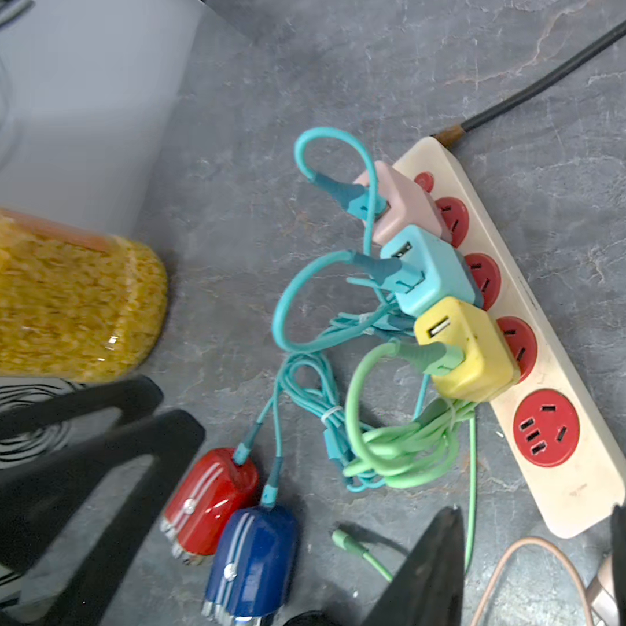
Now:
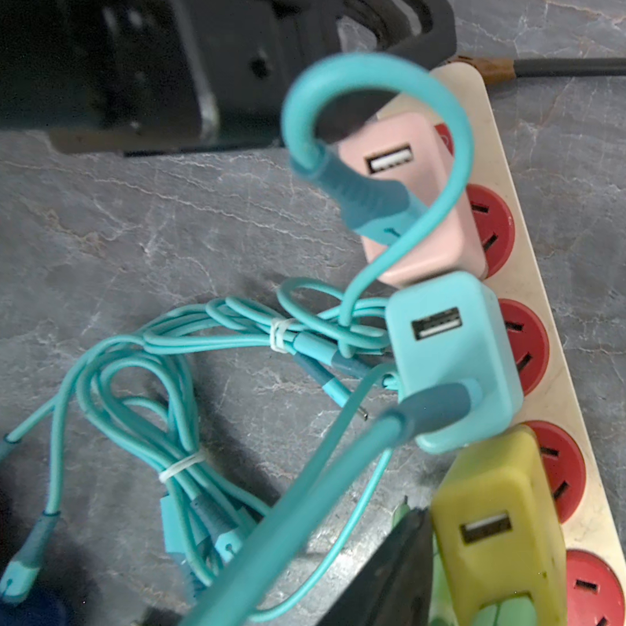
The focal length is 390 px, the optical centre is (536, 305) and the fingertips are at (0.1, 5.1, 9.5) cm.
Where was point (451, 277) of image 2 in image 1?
[406, 228]
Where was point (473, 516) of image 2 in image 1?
[433, 324]
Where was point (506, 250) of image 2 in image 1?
[465, 225]
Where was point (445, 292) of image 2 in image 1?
[403, 236]
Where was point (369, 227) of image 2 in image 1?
[351, 207]
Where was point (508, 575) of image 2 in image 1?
[446, 348]
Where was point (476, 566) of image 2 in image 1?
[435, 345]
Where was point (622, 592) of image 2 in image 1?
[574, 408]
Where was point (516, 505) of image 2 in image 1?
[450, 312]
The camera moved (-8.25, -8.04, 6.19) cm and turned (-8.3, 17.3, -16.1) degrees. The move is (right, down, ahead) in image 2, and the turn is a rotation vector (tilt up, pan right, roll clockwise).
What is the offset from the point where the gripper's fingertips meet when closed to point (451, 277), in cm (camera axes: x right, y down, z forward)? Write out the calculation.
Same point in image 1: (406, 228)
Lens distortion: small
Without the rotation = (406, 228) rotated by (8.3, -17.3, 16.1) degrees = (289, 90)
Shift in y = 90 - 277 = -187 px
Pixels from centre = 90 - 305 = -215 px
Depth = (focal length * move down - pixels from centre * move ahead) / shift = (390 * (-8.04) - (-215) * 6.19) / (-187) = (-3135.6 - (-1330.85)) / (-187) = -1804.75 / (-187) = 9.7 cm
Right of the camera = (x - centre x) * depth / focal length = (451 - 536) * 9.7 / 390 = -2.1 cm
Down from the camera = (y - centre y) * depth / focal length = (277 - 305) * 9.7 / 390 = -0.7 cm
From the fingertips = (right, down, depth) - fingertips = (-2.1, -0.7, 9.7) - (0.1, 5.1, 9.5) = (-2.2, -5.8, 0.2) cm
Is that point where the fingertips would close? no
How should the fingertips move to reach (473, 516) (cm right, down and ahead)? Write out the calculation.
Same point in image 1: (433, 324)
Lens distortion: small
Without the rotation = (433, 324) rotated by (8.3, -17.3, 16.1) degrees = (298, 214)
Shift in y = 214 - 516 = -302 px
Pixels from centre = 214 - 305 = -91 px
Depth = (focal length * move down - pixels from centre * move ahead) / shift = (390 * (-8.04) - (-91) * 6.19) / (-302) = (-3135.6 - (-563.29)) / (-302) = -2572.31 / (-302) = 8.5 cm
Right of the camera ~ -1.4 cm
Down from the camera ~ 4.3 cm
From the fingertips = (right, down, depth) - fingertips = (-1.4, 4.3, 8.5) - (0.1, 5.1, 9.5) = (-1.5, -0.8, -1.0) cm
Is that point where the fingertips would close? maybe
